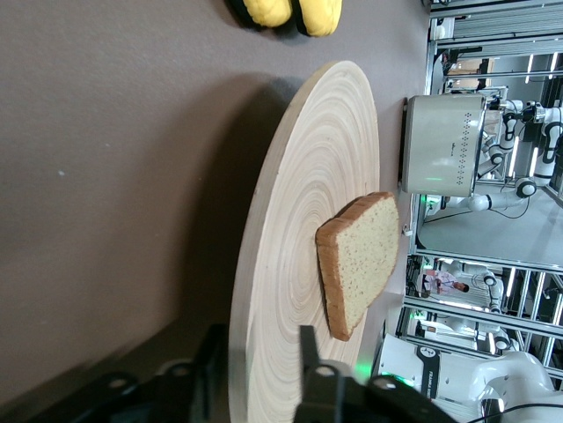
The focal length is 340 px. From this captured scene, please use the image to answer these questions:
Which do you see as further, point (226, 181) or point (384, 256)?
point (384, 256)

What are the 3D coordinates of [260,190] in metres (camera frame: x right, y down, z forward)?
(-0.009, -0.010, 0.136)

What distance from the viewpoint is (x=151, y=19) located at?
0.127 meters

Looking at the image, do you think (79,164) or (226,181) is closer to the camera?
(79,164)

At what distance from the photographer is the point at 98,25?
10.9 cm

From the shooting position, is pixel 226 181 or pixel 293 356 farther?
pixel 293 356

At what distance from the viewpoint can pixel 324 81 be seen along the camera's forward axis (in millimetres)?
188

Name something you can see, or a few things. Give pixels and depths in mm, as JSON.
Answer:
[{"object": "plate", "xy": [307, 175], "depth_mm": 238}, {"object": "bread", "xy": [361, 261], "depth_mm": 323}]

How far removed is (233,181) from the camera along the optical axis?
18.6 centimetres

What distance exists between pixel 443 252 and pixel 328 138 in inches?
84.68

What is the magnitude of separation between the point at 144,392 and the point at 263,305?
3.29 inches

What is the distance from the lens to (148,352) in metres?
0.143

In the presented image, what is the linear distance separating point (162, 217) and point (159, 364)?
6.5cm

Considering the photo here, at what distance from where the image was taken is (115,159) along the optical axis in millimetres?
119

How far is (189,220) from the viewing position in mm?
157

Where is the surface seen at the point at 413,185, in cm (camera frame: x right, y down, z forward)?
(32.7, -7.5, 85.8)

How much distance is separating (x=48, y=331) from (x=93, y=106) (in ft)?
0.237

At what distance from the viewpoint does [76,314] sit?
0.111m
